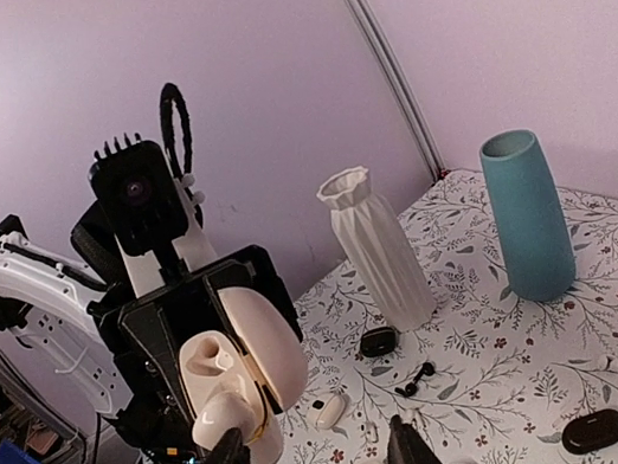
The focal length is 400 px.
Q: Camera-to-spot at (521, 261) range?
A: 18 inches.
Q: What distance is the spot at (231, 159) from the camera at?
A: 29 inches.
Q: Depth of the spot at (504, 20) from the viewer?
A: 20 inches.
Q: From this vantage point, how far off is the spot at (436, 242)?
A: 27 inches.
